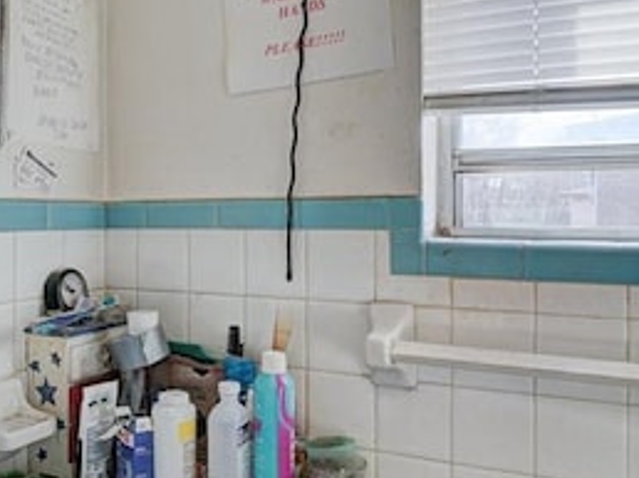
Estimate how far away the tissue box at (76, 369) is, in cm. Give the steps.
Endpoints: (68, 335), (68, 426)
Physical span ~ 16.3 cm
Span in the image = 426 - 335 = 91 px
Focal length ~ 650 px
Depth = focal length * physical span / span in the image = 650 * 16.3 / 91 = 116.4 cm
